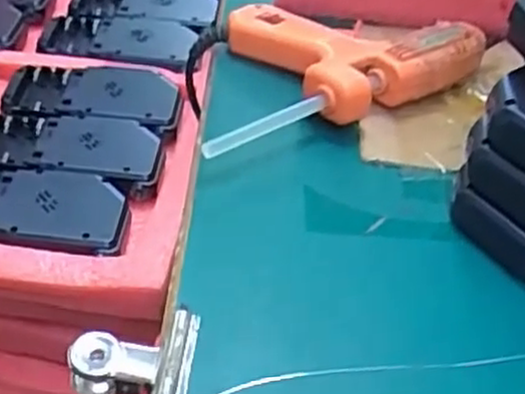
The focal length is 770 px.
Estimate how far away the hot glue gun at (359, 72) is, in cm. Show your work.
Opposite edges: (204, 143), (469, 75)
Real size ≈ 14.9 cm
Size in pixels = sqrt((469 - 204)^2 + (143 - 75)^2) = 274 px
Distance from the camera = focal length * real size / size in pixels = 770 * 14.9 / 274 = 41.9 cm
